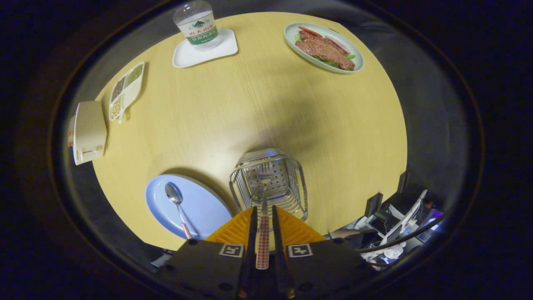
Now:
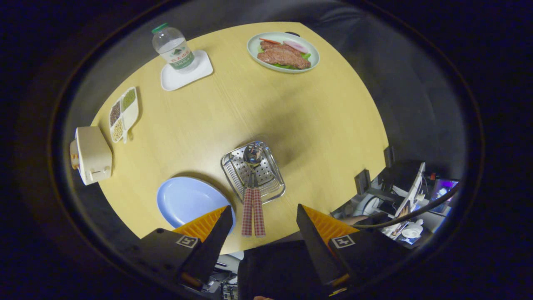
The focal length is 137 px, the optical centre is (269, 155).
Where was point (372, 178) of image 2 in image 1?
[382, 202]
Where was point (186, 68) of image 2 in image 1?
[205, 44]
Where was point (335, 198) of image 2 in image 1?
[341, 217]
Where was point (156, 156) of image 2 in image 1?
[152, 144]
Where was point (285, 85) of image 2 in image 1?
[322, 83]
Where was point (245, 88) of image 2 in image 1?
[273, 78]
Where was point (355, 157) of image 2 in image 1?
[373, 177]
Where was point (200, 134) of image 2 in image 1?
[207, 125]
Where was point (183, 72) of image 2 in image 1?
[201, 49]
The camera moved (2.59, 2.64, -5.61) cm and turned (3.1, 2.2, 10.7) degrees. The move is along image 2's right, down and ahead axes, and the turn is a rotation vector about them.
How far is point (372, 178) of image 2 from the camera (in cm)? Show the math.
In image 1: (382, 202)
Lens distortion: too large to triangulate
Depth ≈ 37.3 cm
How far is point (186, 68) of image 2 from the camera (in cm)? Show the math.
In image 1: (205, 44)
Lens distortion: too large to triangulate
Depth ≈ 21.5 cm
